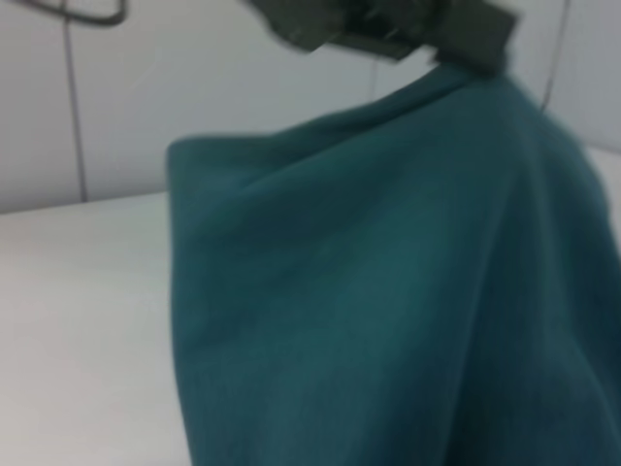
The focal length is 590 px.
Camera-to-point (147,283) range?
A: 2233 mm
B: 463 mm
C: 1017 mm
B
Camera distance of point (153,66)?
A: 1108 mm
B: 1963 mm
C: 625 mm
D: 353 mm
C
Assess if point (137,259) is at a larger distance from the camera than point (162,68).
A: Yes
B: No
B
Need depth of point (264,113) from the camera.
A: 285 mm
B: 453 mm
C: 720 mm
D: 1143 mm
C
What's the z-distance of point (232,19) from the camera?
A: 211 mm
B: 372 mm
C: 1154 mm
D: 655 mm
D
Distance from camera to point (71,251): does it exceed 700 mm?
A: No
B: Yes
A
